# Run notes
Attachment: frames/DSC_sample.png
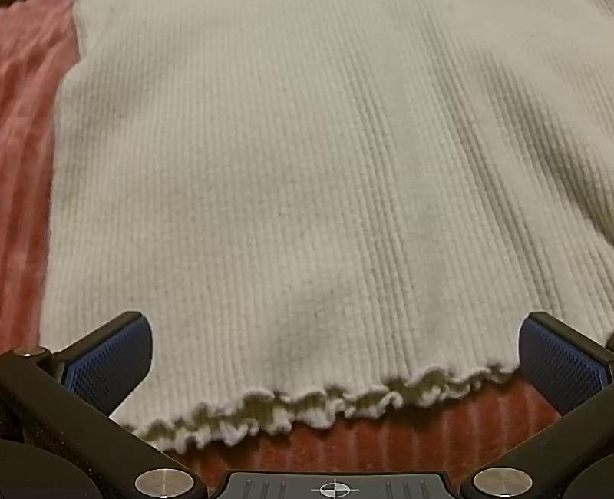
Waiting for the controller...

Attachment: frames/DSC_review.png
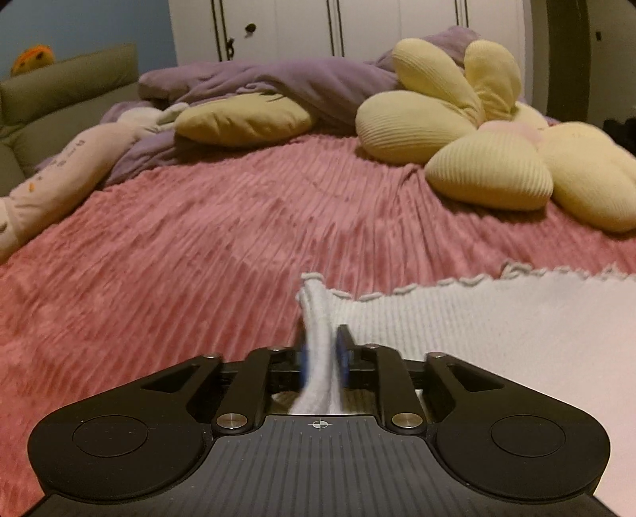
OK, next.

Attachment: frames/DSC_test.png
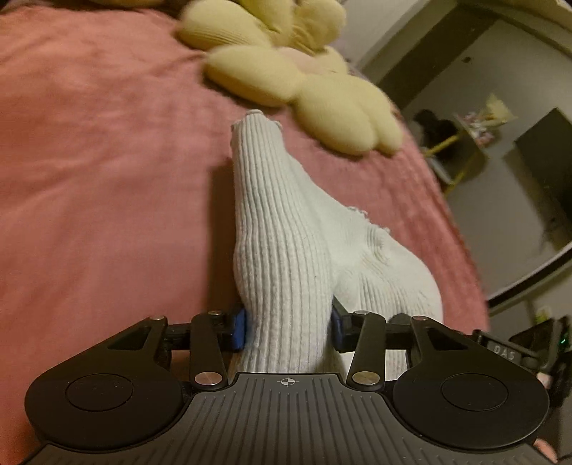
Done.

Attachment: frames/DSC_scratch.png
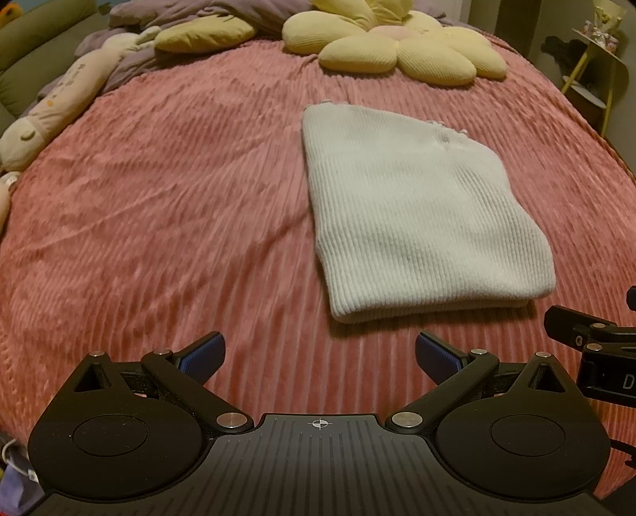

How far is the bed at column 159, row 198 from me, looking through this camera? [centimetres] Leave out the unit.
33.1
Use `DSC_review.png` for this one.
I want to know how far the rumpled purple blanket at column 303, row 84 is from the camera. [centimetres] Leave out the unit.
51.4
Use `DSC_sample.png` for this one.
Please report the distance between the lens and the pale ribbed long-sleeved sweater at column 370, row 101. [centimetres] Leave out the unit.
27.6
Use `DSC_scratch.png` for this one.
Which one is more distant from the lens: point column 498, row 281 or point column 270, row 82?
point column 270, row 82
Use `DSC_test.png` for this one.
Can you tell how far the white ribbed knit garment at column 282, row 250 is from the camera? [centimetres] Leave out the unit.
13.3
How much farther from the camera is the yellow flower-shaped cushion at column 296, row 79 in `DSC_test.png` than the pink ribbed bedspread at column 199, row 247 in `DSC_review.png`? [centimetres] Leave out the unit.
11.5
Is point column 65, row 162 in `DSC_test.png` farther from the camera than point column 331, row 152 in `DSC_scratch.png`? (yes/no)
no
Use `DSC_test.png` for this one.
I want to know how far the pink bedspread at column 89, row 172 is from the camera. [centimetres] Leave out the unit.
17.4
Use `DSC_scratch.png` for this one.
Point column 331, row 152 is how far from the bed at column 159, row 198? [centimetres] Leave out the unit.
21.9
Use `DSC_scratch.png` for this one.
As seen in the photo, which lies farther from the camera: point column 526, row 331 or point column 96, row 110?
point column 96, row 110
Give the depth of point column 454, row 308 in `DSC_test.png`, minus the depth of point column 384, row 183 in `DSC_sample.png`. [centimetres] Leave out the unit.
11.0
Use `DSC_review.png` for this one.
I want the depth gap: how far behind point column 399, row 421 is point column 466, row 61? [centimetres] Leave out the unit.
35.5
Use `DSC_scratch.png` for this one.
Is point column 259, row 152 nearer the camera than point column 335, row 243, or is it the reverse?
point column 335, row 243
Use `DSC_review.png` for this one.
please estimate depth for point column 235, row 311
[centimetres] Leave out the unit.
20.8
